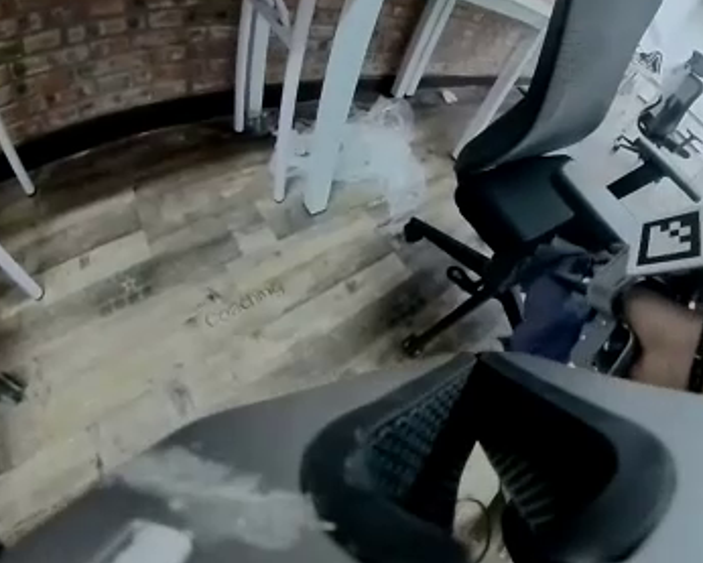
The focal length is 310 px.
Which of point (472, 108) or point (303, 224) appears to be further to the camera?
point (472, 108)

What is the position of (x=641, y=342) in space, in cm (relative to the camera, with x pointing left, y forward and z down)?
(-20.9, 16.7, 6.1)

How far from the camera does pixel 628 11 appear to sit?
255 mm

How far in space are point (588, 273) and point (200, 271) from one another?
2.782 ft

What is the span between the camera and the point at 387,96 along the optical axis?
1.359m

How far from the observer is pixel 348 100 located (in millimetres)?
620

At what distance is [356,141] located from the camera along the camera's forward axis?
104.4 cm

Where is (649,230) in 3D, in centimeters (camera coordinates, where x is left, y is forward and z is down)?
(-23.2, 16.5, -2.9)

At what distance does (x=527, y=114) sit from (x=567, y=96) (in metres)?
0.097

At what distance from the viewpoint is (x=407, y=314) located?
2.857ft

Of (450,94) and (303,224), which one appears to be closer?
(303,224)

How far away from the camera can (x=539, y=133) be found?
15.68 inches

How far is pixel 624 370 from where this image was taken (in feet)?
0.578

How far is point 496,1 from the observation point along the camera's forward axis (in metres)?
0.468

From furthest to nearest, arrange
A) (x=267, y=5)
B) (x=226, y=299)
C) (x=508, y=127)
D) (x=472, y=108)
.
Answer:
1. (x=472, y=108)
2. (x=226, y=299)
3. (x=267, y=5)
4. (x=508, y=127)

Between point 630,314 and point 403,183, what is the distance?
38.95 inches

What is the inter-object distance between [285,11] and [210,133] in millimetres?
620

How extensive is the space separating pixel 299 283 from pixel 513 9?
93.6 cm

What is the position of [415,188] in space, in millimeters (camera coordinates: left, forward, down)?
(-226, 1090, -344)

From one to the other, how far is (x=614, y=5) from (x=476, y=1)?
33.2cm

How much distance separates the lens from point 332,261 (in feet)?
2.973

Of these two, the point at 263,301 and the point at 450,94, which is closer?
the point at 263,301

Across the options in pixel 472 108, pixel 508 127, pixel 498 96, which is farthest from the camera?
pixel 472 108
